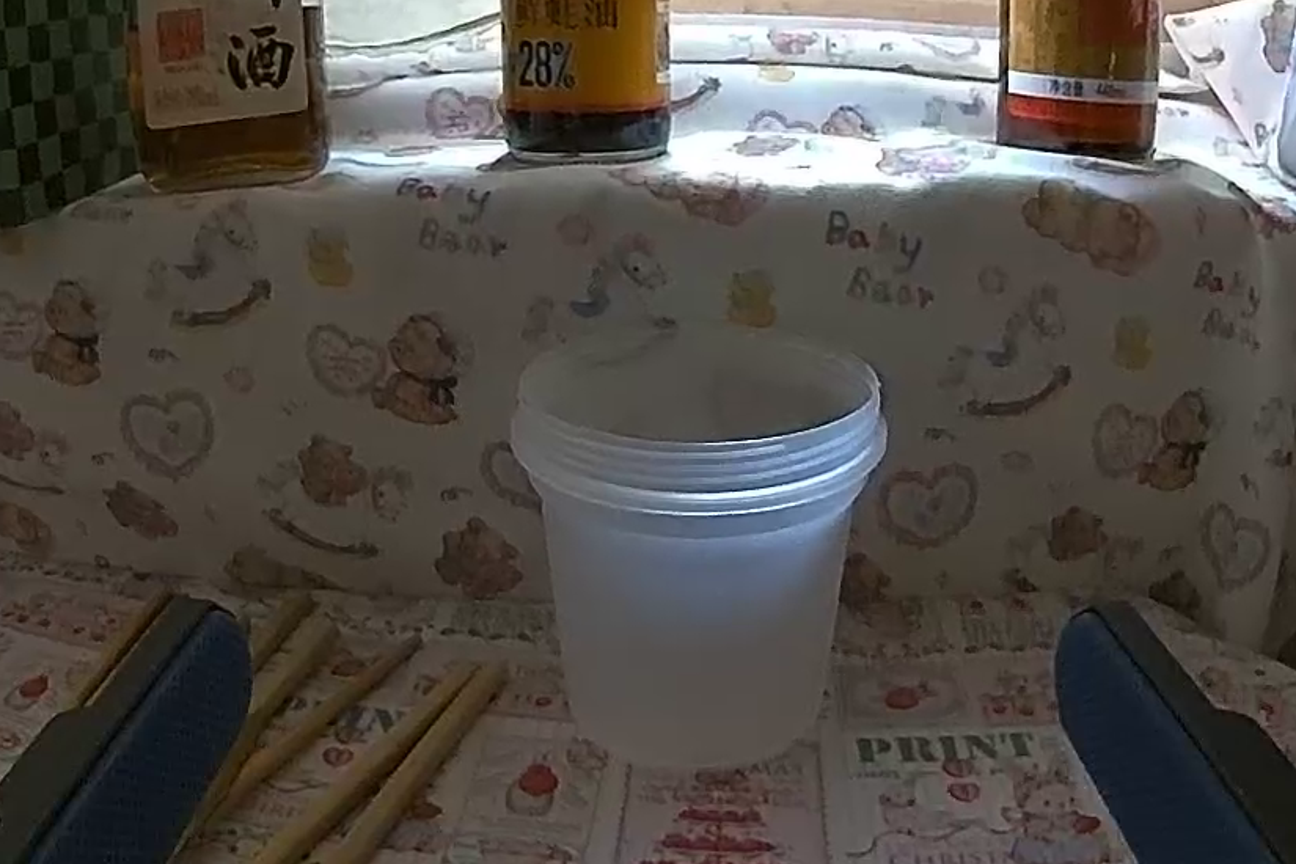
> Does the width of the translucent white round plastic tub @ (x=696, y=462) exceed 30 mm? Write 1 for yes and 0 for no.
1
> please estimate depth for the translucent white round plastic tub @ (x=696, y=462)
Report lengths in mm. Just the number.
210
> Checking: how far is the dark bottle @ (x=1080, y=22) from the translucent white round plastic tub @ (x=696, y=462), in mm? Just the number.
216
